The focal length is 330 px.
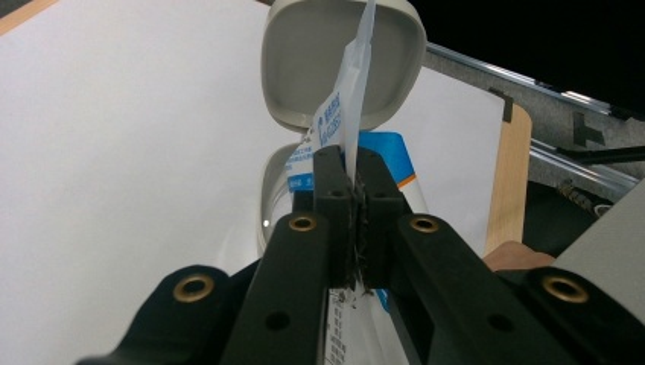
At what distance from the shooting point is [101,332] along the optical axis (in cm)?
21.3

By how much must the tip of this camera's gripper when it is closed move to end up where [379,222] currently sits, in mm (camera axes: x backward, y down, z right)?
(25, 9, 5)

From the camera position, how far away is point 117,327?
0.216 m

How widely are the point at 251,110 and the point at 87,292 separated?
199 millimetres

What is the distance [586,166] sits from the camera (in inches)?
46.12

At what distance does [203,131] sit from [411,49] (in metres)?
0.215

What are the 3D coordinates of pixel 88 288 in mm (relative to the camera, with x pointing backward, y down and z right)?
(-225, 72, -160)

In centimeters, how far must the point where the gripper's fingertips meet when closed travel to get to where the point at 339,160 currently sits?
1.0

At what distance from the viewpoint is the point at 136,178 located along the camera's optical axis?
27.0 cm

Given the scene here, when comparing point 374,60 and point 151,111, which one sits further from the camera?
point 151,111

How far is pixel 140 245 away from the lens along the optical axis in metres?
0.244

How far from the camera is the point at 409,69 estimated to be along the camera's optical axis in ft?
0.519

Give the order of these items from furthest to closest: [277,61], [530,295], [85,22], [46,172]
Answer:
1. [85,22]
2. [46,172]
3. [277,61]
4. [530,295]

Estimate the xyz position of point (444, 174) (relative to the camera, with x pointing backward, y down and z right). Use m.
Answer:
(-0.321, -0.008, 0.119)

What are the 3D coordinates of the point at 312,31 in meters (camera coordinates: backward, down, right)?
(-0.143, -0.066, -0.004)

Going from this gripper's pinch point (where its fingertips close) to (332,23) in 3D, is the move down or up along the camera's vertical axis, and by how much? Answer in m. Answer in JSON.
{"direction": "up", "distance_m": 0.070}

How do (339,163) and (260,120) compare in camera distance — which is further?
(260,120)

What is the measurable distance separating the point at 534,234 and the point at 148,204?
1.174 feet

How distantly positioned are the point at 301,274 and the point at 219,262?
20.3 centimetres

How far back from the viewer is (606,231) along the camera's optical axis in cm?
10.2

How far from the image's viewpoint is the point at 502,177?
340mm

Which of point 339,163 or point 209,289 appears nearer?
point 209,289

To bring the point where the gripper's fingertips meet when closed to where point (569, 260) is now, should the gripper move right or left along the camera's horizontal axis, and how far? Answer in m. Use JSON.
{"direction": "right", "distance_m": 0.067}

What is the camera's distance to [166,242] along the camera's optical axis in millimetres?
248

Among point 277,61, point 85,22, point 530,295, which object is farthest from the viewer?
point 85,22

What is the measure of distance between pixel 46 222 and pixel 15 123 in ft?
0.342

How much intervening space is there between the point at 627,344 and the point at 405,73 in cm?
13.7
